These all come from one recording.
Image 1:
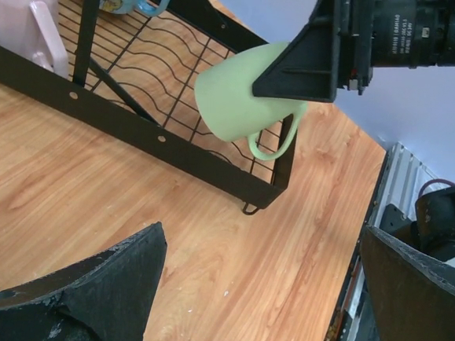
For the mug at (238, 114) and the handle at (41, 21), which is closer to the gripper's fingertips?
mug
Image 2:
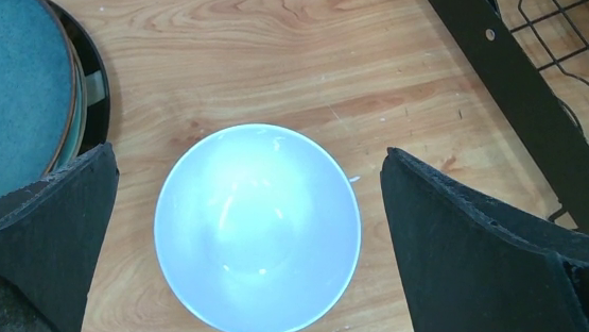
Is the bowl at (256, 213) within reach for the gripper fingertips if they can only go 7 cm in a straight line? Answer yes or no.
No.
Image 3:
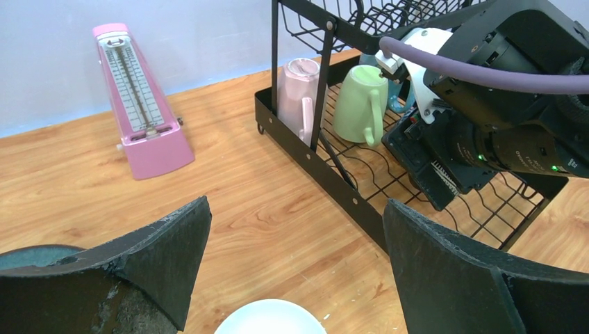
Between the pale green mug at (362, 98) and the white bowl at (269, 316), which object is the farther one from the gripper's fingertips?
pale green mug
